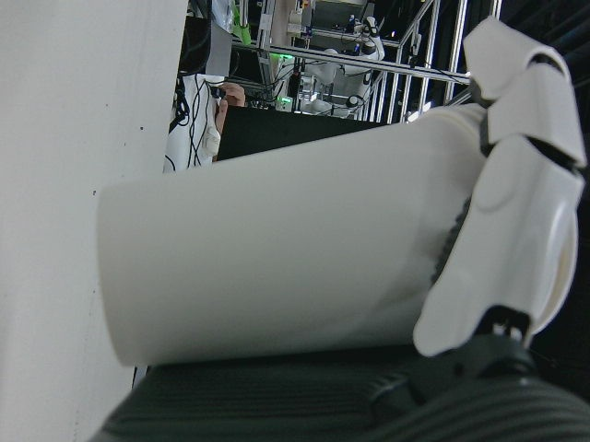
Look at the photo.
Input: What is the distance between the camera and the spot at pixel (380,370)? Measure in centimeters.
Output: Along the camera's viewing axis, the spot at pixel (380,370) is 11.9 cm out.
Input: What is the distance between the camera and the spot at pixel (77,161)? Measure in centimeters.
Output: Along the camera's viewing axis, the spot at pixel (77,161) is 29.8 cm out.
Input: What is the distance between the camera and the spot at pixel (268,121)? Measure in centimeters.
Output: Along the camera's viewing axis, the spot at pixel (268,121) is 68.5 cm out.
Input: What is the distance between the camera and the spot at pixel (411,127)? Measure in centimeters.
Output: Along the camera's viewing axis, the spot at pixel (411,127) is 14.0 cm out.
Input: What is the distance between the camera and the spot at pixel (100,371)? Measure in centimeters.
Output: Along the camera's viewing axis, the spot at pixel (100,371) is 39.4 cm out.
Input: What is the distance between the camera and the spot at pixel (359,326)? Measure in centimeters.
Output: Along the camera's viewing axis, the spot at pixel (359,326) is 13.6 cm out.
